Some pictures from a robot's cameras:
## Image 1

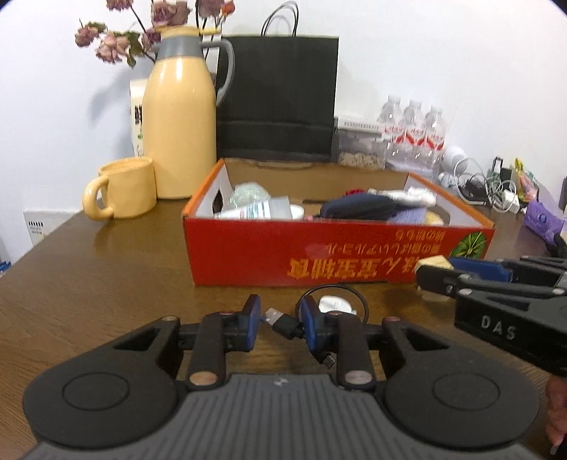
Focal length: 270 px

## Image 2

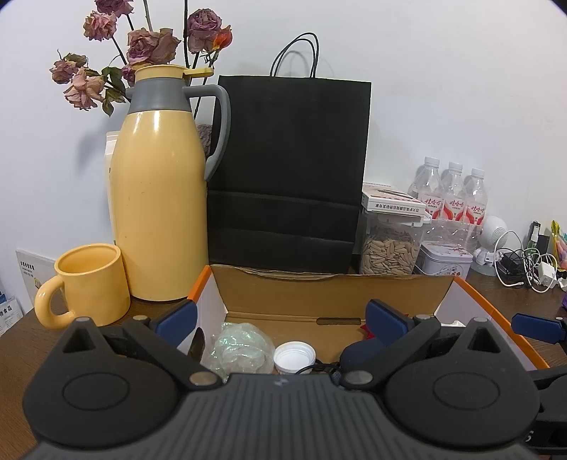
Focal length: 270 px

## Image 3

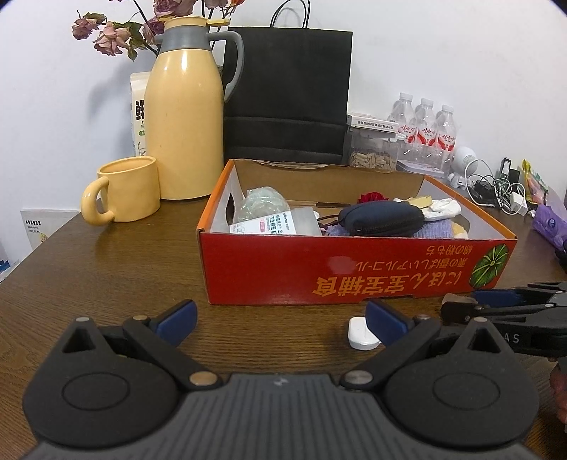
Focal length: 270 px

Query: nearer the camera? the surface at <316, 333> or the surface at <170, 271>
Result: The surface at <316, 333>
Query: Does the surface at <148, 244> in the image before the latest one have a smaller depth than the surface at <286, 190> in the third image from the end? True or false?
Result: True
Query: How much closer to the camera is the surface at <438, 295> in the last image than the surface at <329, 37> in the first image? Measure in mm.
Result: 185 millimeters
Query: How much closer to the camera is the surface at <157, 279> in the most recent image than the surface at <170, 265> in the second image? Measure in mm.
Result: 81 millimeters
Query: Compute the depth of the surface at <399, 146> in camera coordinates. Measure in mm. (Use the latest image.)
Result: ~483 millimeters
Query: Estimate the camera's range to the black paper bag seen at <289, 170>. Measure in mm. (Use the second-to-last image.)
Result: ~413 millimeters
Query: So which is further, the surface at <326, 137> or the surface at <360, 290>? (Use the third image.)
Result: The surface at <326, 137>
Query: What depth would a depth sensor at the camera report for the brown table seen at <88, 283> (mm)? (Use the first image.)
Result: ~220 millimeters
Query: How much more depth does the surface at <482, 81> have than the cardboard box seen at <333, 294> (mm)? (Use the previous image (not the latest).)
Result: ~92 millimeters
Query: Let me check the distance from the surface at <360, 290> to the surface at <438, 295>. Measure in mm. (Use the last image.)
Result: ~95 millimeters
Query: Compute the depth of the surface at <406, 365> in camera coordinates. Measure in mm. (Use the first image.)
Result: ~62 millimeters
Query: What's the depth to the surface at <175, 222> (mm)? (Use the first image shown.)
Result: ~353 millimeters
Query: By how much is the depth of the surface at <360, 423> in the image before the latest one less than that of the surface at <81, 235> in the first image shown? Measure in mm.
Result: 263 millimeters
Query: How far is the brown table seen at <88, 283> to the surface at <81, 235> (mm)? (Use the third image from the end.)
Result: ~136 millimeters
